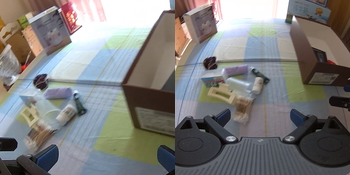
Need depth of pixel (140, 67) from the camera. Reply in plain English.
I'd say 254 mm.

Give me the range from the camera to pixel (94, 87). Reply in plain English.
About 404 mm from the camera.

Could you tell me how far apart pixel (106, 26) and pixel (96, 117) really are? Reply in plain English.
Somewhere around 523 mm.

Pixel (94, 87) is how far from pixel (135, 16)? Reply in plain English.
roughly 1627 mm

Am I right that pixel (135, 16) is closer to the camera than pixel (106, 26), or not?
no

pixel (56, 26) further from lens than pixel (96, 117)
yes

